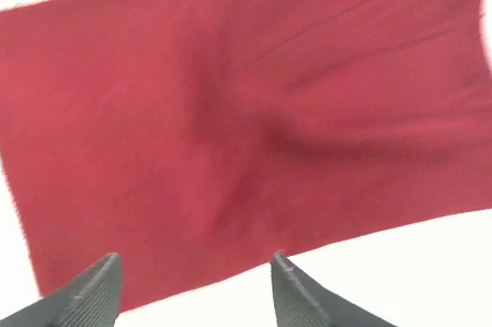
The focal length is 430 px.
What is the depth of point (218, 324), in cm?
32.9
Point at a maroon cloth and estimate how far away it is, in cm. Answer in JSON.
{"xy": [196, 124], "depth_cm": 32.7}
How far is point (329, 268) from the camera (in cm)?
33.7
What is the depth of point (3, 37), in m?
0.32
